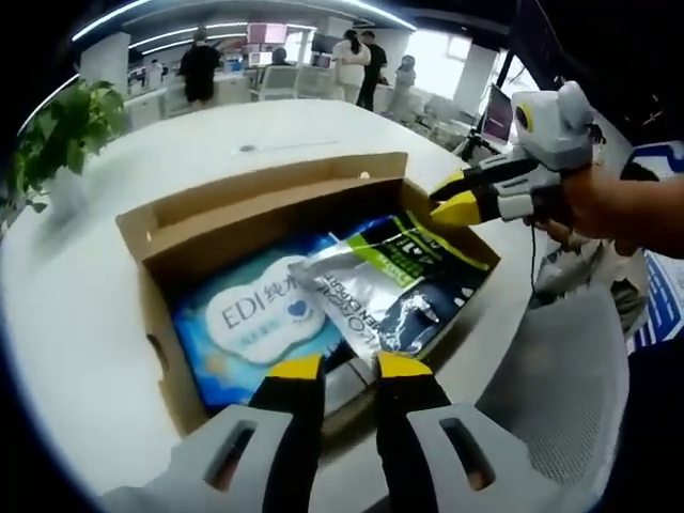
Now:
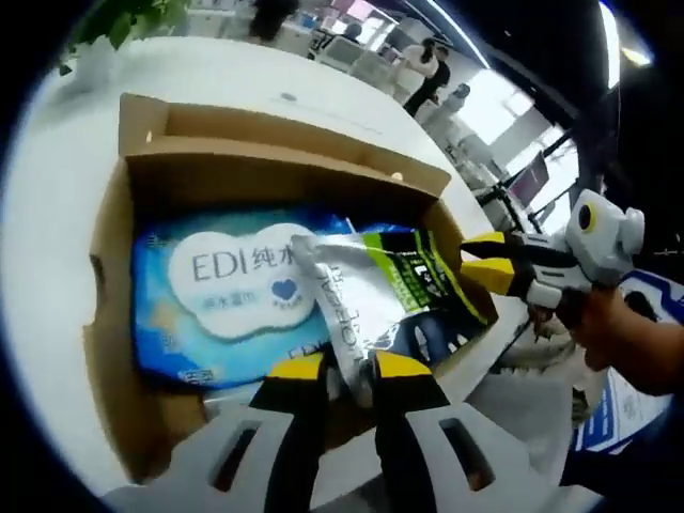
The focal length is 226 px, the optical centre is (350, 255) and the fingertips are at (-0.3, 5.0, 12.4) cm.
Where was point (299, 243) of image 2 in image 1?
[296, 268]
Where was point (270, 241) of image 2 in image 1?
[275, 276]
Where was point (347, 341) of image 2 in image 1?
[356, 328]
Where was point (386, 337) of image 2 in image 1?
[390, 314]
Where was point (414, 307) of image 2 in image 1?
[408, 281]
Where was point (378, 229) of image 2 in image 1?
[360, 229]
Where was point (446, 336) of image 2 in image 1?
[448, 294]
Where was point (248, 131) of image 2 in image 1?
[226, 197]
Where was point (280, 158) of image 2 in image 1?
[260, 211]
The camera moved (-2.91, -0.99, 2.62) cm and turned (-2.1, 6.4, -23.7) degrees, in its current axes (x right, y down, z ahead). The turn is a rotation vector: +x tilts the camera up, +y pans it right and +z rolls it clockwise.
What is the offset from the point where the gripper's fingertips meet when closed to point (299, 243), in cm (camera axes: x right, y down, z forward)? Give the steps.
Match in image 1: (296, 268)
Lens distortion: small
Corrected for the turn = (296, 268) rotated by (2.1, -6.4, 23.7) degrees = (270, 231)
Shift in x = 270 - 299 = -29 px
Pixels from centre = 270 - 350 = -80 px
Depth = (focal length * move right - pixels from centre * move ahead) / shift = (226 * (-2.91) - (-80) * 2.62) / (-29) = (-657.66 - (-209.6)) / (-29) = -448.06 / (-29) = 15.5 cm
Right of the camera = (x - centre x) * depth / focal length = (299 - 350) * 15.5 / 226 = -3.5 cm
Down from the camera = (y - centre y) * depth / focal length = (243 - 255) * 15.5 / 226 = -0.8 cm
Offset = (right, down, depth) - fingertips = (-3.5, -0.8, 15.5) - (-0.3, 5.0, 12.4) = (-3.2, -5.8, 3.1) cm
Between the fingers? no
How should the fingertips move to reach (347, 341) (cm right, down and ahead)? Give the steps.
Match in image 1: (356, 328)
Lens distortion: small
Corrected for the turn = (356, 328) rotated by (2.1, -6.4, 23.7) degrees = (303, 311)
Shift in x = 303 - 347 = -44 px
Pixels from centre = 303 - 350 = -47 px
Depth = (focal length * move right - pixels from centre * move ahead) / shift = (226 * (-2.91) - (-47) * 2.62) / (-44) = (-657.66 - (-123.14)) / (-44) = -534.52 / (-44) = 12.1 cm
Right of the camera ≈ -0.2 cm
Down from the camera ≈ 4.9 cm
Offset = (right, down, depth) - fingertips = (-0.2, 4.9, 12.1) - (-0.3, 5.0, 12.4) = (0.1, -0.1, -0.3) cm
Between the fingers? yes
